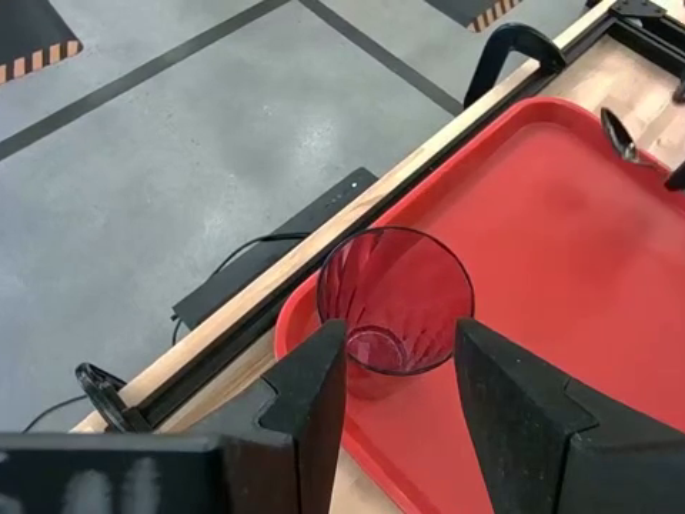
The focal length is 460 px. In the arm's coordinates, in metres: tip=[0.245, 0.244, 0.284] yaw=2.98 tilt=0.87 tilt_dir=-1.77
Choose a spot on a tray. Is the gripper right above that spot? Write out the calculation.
Tray: pixel (632, 280)
Spot straight below the gripper: (360, 466)
Error right in the image ≈ 0.276 m
Error up in the image ≈ 0.177 m
Image right, in the arm's axes = (cos(yaw), sin(yaw)) = (cos(2.98), sin(2.98)) = (-0.987, 0.161)
Image up, in the arm's axes = (-sin(yaw), cos(yaw)) = (-0.161, -0.987)
Move = error right * image right + error up * image up = 0.276 * (-0.987, 0.161) + 0.177 * (-0.161, -0.987) = (-0.301, -0.130) m
New position = tip + move = (0.245, 0.244) + (-0.301, -0.130) = (-0.056, 0.114) m
Length of the move = sqrt((-0.301)^2 + (-0.130)^2) = 0.328 m
Lined up (within 0.02 m)? 0.328 >= 0.02, so no
